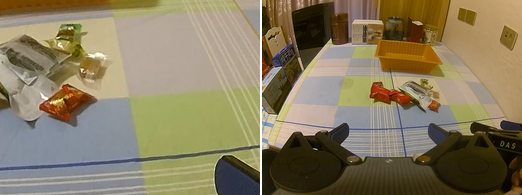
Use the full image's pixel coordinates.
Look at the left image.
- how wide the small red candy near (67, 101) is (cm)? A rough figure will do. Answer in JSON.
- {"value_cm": 4}
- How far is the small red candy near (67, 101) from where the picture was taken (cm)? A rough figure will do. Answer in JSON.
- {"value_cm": 33}
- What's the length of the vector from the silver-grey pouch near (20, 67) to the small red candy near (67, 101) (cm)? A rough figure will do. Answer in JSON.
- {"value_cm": 7}
